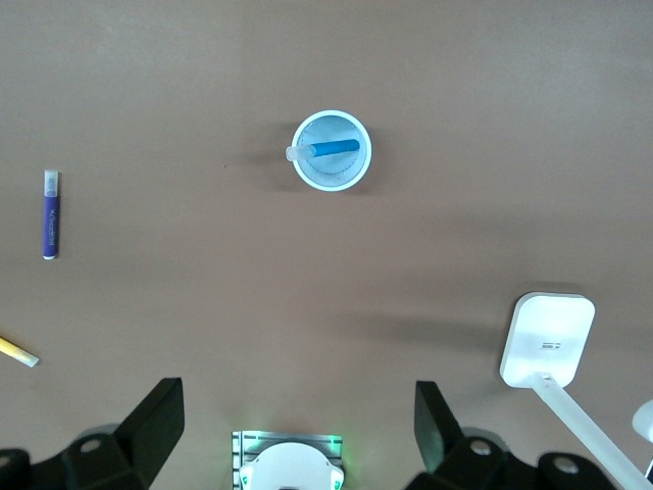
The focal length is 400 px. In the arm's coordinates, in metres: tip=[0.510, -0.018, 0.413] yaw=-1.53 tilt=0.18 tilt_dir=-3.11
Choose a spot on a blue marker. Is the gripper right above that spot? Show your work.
Blue marker: at (333, 148)
Where the gripper would land: (318, 202)
Error right in the picture ≈ 0.019 m
Error up in the picture ≈ 0.077 m
Picture right, in the arm's axes = (cos(yaw), sin(yaw)) = (cos(-1.53), sin(-1.53)) = (0.041, -0.999)
Picture up, in the arm's axes = (-sin(yaw), cos(yaw)) = (0.999, 0.041)
Move = error right * picture right + error up * picture up = 0.019 * (0.041, -0.999) + 0.077 * (0.999, 0.041) = (0.078, -0.016) m
New position = tip + move = (0.510, -0.018) + (0.078, -0.016) = (0.588, -0.034) m
Distance to move = sqrt(0.078^2 + (-0.016)^2) = 0.080 m
Lined up (within 0.02 m)? 0.080 >= 0.02, so no
